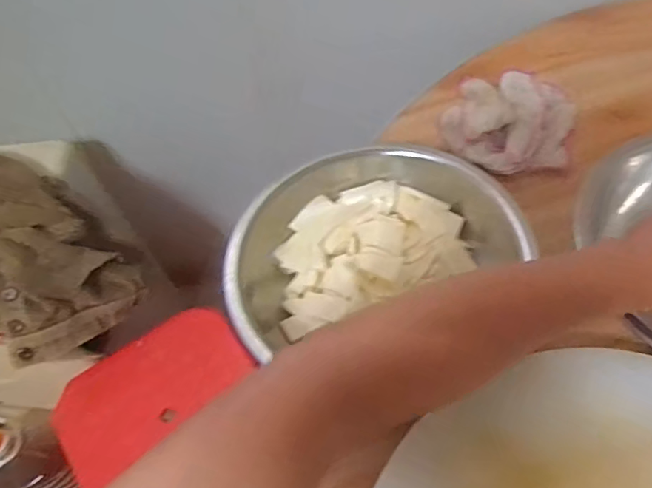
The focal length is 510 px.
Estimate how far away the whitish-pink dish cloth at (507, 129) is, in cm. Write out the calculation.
Edges: (439, 123), (574, 123)
Physical span: about 16.3 cm
Span in the image = 574 - 439 = 135 px
Distance = focal length * physical span / span in the image = 510 * 16.3 / 135 = 61.6 cm
